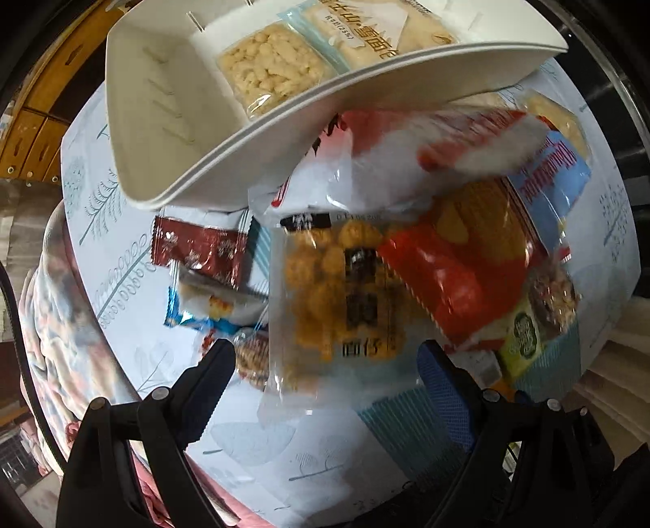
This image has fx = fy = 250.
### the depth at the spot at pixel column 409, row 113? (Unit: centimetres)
Approximately 8.3 centimetres.

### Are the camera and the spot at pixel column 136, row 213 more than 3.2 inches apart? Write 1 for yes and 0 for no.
1

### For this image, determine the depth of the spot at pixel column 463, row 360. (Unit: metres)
Approximately 0.147 metres.

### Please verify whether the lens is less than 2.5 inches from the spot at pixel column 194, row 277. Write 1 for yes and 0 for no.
0

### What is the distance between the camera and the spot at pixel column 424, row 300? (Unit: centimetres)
Approximately 10.1 centimetres.

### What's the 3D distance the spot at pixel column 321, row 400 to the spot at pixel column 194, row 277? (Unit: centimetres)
Approximately 11.2 centimetres.

